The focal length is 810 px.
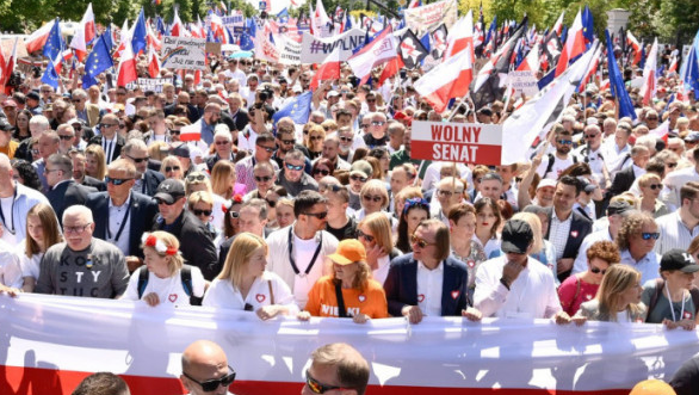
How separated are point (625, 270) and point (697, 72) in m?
14.5

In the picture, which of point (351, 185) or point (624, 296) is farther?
point (351, 185)

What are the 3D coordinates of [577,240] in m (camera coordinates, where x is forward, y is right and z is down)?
(7.08, 1.92, 0.36)

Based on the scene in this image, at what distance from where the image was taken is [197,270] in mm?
5361

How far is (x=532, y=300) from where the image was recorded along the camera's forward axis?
17.4 feet

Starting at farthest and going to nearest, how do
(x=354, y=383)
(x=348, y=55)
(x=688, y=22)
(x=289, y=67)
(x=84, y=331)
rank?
(x=688, y=22)
(x=289, y=67)
(x=348, y=55)
(x=84, y=331)
(x=354, y=383)

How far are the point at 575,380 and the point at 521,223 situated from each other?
1.00m

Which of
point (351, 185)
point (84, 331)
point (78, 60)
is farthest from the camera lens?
point (78, 60)

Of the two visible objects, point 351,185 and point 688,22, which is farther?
point 688,22

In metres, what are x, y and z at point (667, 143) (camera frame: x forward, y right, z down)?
(10.40, 3.91, -0.67)

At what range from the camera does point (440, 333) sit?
5084 millimetres

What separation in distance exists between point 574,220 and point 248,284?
3.25 m

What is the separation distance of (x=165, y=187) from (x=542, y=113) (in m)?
3.60

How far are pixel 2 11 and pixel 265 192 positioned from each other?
2993cm

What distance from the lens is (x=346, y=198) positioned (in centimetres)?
662

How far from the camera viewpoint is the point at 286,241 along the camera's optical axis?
5964 mm

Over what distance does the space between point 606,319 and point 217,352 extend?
2715 millimetres

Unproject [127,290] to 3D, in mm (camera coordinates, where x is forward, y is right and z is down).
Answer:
(5246, -1472, 618)

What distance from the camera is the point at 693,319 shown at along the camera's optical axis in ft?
17.0

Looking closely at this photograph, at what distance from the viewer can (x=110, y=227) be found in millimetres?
6579

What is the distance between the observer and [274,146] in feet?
29.9

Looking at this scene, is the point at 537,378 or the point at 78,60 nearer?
the point at 537,378

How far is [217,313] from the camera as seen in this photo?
4981 millimetres
